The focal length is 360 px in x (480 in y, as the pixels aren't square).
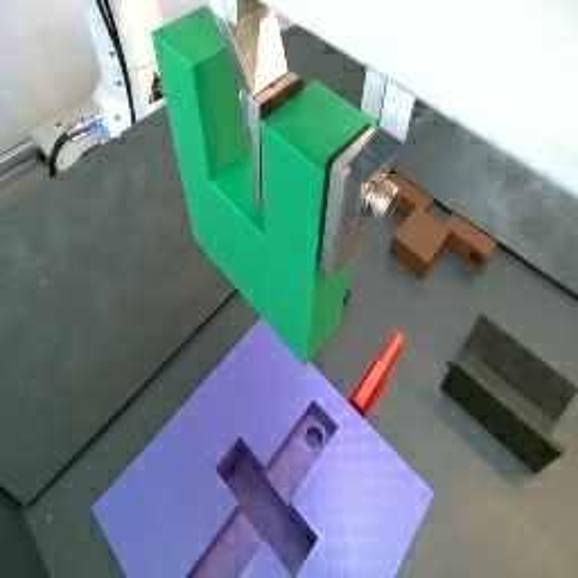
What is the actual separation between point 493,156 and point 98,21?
59.2 centimetres

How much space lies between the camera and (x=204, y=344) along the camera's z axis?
470mm

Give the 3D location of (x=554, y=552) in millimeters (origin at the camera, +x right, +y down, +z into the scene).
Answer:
(275, 198, 356)

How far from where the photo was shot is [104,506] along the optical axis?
1.062ft

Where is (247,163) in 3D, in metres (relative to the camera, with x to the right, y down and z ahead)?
(-0.019, -0.053, 0.195)

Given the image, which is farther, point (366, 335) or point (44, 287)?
point (366, 335)

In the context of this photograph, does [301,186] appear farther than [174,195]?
No

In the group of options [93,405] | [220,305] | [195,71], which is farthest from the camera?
[220,305]

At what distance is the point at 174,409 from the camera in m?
0.427

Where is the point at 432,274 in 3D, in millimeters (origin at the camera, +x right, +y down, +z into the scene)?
(226, -19, 529)

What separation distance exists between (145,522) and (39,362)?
0.571 ft

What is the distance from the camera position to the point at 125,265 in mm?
421

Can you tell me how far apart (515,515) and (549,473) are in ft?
0.202

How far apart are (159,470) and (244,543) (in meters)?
0.097

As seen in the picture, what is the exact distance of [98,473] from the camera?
0.391 metres

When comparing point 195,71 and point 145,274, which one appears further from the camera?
point 145,274

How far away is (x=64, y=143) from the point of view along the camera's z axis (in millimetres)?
610

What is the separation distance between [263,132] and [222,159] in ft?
0.187

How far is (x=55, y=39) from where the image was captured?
0.672 meters

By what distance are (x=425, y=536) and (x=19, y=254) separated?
471mm

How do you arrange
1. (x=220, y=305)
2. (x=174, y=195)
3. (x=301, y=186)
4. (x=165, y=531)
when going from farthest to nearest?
(x=220, y=305) > (x=174, y=195) > (x=165, y=531) > (x=301, y=186)

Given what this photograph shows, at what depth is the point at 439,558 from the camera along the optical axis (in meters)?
0.352

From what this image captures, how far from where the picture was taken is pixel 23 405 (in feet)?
1.183
